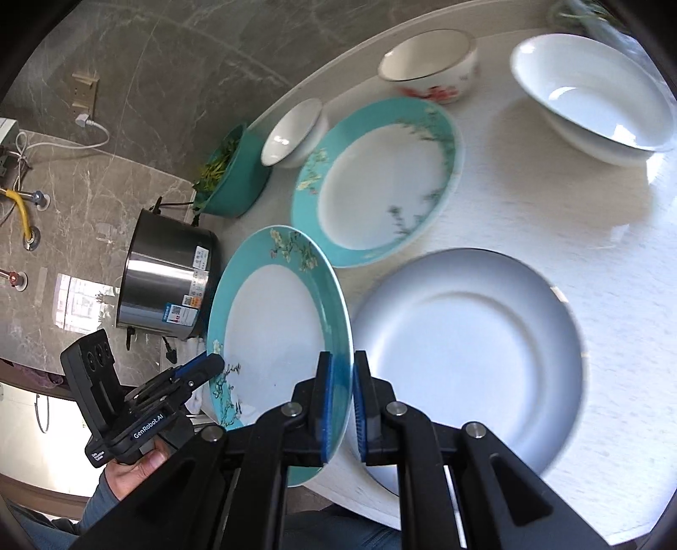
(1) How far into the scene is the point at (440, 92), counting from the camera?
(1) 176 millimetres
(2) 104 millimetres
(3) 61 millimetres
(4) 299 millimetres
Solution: (1) 176 millimetres
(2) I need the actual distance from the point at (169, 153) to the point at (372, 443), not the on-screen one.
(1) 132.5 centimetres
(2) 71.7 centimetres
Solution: (2) 71.7 centimetres
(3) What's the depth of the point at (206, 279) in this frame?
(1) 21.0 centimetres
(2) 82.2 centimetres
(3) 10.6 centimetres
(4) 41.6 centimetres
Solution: (4) 41.6 centimetres
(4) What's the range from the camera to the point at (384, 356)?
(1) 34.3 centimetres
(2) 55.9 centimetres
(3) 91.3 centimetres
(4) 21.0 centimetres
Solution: (4) 21.0 centimetres
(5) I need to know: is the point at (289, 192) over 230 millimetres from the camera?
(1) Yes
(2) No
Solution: (1) Yes
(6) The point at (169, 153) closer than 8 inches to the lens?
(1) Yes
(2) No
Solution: (2) No
